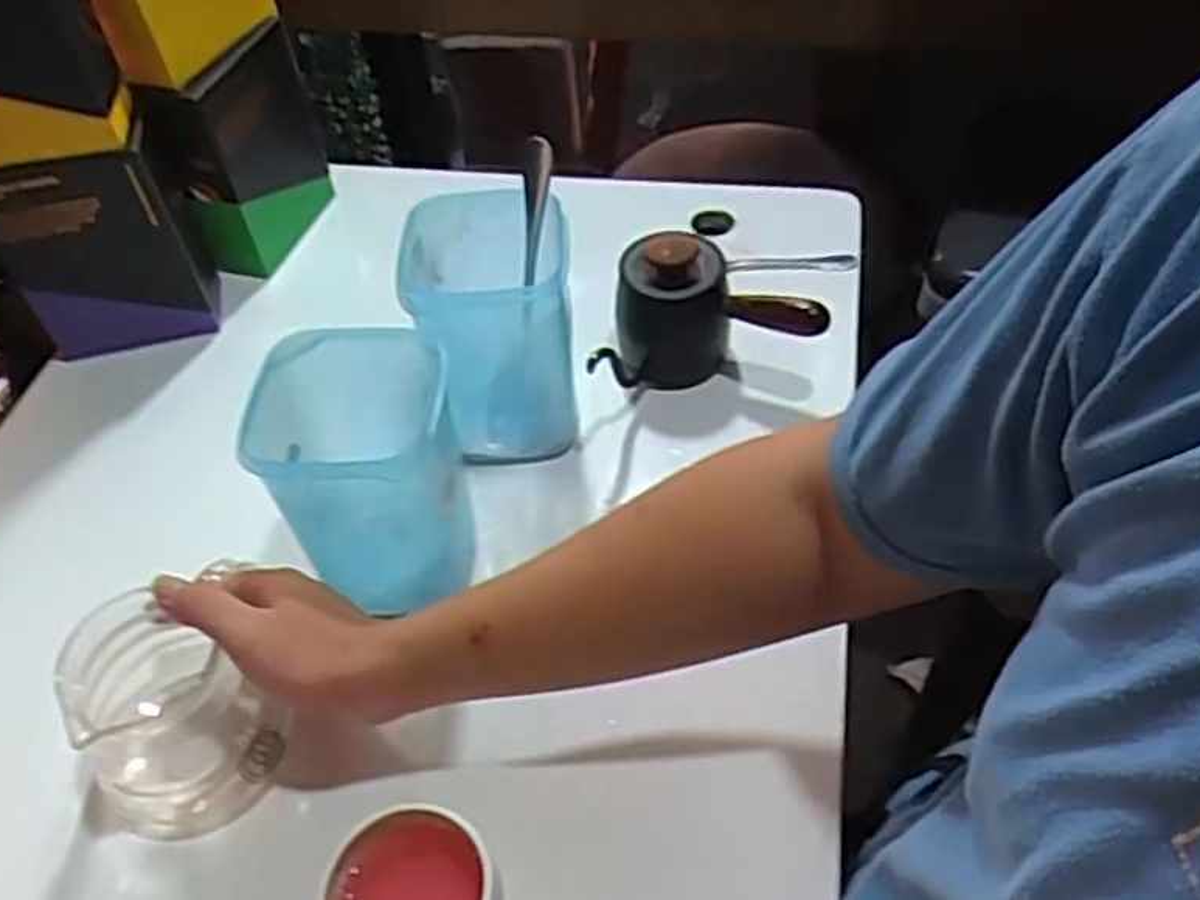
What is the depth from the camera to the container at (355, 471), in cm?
56.7
